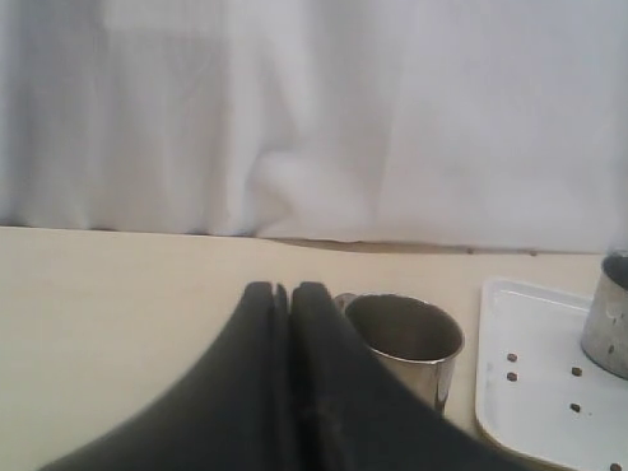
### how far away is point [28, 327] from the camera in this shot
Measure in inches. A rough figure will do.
20in

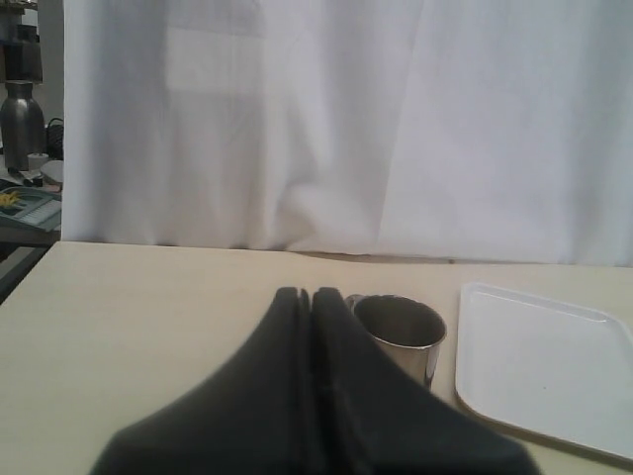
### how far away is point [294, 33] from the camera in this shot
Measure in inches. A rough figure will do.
24in

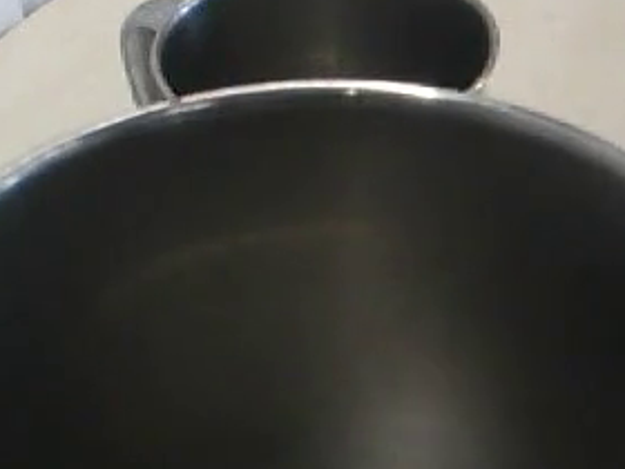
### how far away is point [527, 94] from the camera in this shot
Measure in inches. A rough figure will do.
15in

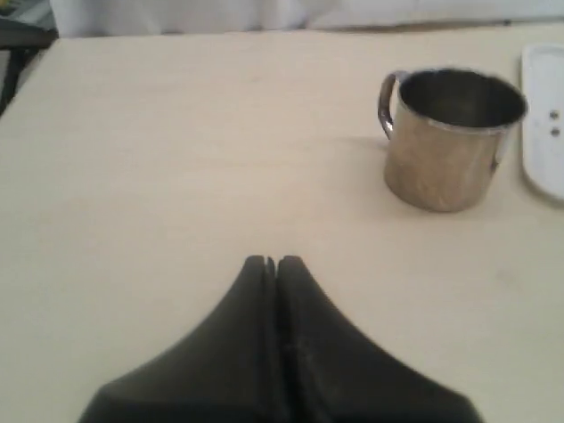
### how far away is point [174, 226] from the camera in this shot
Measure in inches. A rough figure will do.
13in

